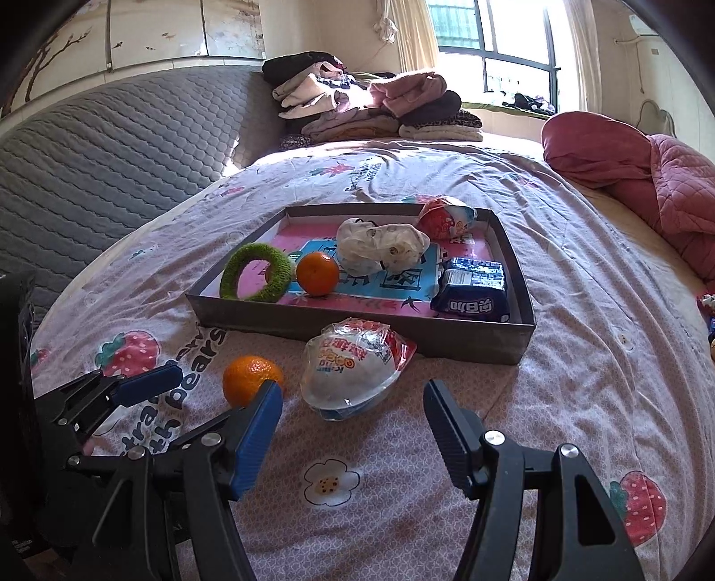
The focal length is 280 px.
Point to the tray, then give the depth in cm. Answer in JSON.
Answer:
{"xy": [469, 344], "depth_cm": 17.2}

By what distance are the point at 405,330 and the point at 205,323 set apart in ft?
0.638

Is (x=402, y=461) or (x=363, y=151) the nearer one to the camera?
(x=402, y=461)

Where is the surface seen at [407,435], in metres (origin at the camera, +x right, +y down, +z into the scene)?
(0.030, 0.070, 0.144)

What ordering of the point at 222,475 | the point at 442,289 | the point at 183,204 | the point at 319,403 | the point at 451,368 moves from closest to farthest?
the point at 222,475, the point at 319,403, the point at 451,368, the point at 442,289, the point at 183,204

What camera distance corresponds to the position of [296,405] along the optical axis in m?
0.166

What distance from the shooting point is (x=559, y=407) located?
0.445ft

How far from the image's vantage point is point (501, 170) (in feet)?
1.668

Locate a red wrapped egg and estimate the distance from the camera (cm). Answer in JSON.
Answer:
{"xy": [445, 219], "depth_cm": 27.7}

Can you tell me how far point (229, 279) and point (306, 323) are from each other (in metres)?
0.104

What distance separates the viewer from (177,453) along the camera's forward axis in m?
0.069

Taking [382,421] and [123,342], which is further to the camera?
[123,342]

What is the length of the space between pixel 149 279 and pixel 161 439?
11.00 inches

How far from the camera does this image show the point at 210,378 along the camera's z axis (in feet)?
0.627

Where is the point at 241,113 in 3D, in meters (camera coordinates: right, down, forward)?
(-0.508, -0.898, 0.915)

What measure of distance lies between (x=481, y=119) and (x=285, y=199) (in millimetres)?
2577

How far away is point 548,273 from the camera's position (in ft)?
0.795

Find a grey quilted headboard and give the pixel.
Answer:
(112, 166)

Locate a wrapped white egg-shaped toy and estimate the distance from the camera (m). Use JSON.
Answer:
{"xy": [346, 373], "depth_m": 0.127}

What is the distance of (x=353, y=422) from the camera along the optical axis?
154mm

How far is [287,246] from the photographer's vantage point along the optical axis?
1.126 feet
